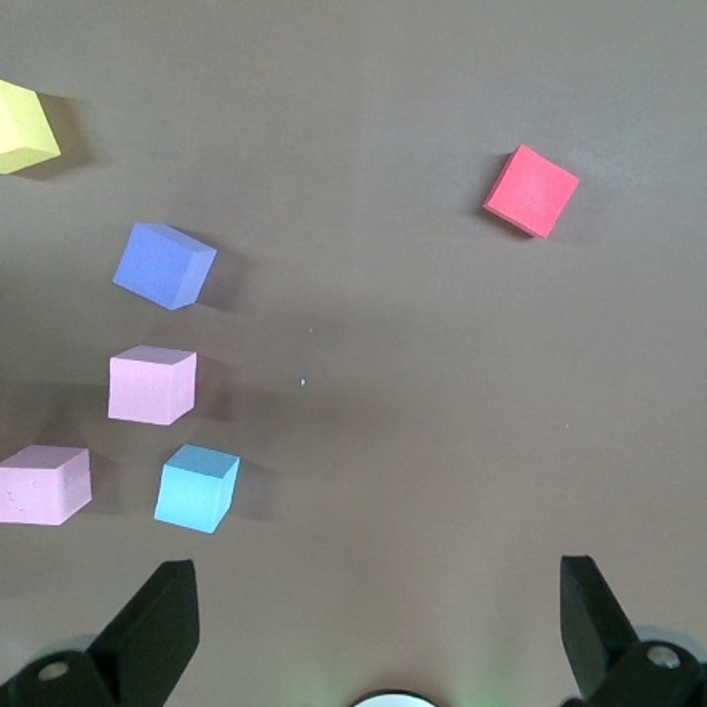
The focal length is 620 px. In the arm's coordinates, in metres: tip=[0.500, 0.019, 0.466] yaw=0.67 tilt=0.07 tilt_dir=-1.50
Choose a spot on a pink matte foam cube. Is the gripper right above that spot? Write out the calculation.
Pink matte foam cube: at (532, 190)
Where the gripper would land: (423, 322)
Error right in the picture ~ 0.097 m
Error up in the picture ~ 0.124 m
Picture right, in the arm's axes = (cos(yaw), sin(yaw)) = (cos(0.67), sin(0.67)) = (0.784, 0.621)
Picture up, in the arm's axes = (-sin(yaw), cos(yaw)) = (-0.621, 0.784)
Move = error right * picture right + error up * picture up = 0.097 * (0.784, 0.621) + 0.124 * (-0.621, 0.784) = (-0.001, 0.157) m
Goal = tip + move = (0.500, 0.019) + (-0.001, 0.157) = (0.499, 0.176) m
Length of the move = sqrt((-0.001)**2 + 0.157**2) = 0.157 m
Lined up (within 0.02 m)? 0.157 >= 0.02, so no
